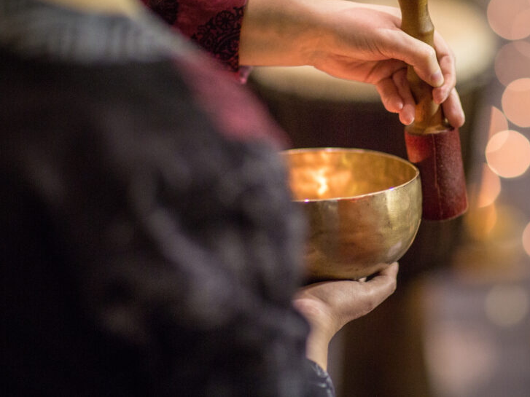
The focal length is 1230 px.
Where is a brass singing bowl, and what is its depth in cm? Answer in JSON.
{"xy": [353, 209], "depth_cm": 87.7}
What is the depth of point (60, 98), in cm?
70.1
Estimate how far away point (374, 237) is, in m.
0.887
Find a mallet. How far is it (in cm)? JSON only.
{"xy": [431, 117], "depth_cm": 95.1}
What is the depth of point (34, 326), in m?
0.709
